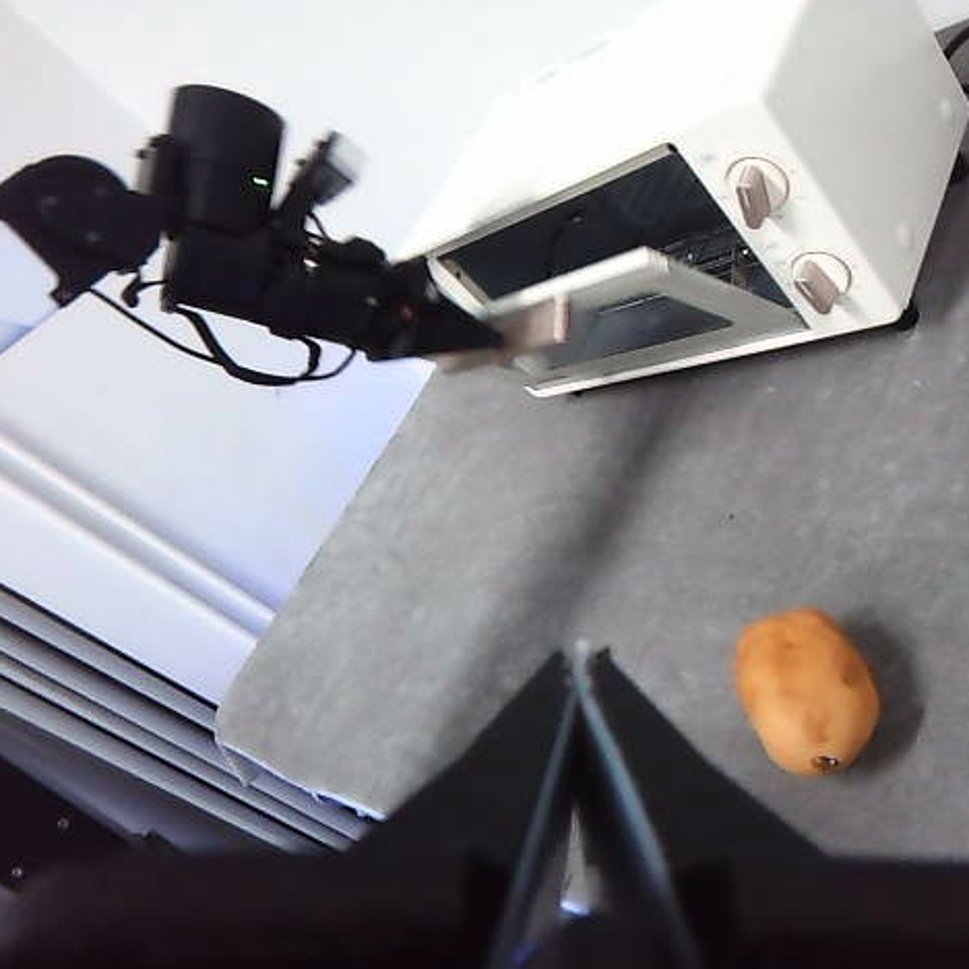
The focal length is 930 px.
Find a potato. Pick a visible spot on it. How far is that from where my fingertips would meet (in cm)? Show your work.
Where the fingertips would meet: at (586, 670), depth ~ 13.4 cm
Potato: at (806, 689), depth ~ 43.0 cm
Forward = object depth - fingertip depth = 43.0 - 13.4 = 29.6 cm
Right of the fingertips ~ 10.1 cm
Down from the fingertips ~ 6.6 cm
Total distance = sqrt(forward**2 + right**2 + down**2) = sqrt(29.6**2 + 10.1**2 + 6.6**2) = 32.0 cm
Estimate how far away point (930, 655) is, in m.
0.461
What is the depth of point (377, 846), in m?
0.077
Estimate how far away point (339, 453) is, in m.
1.637
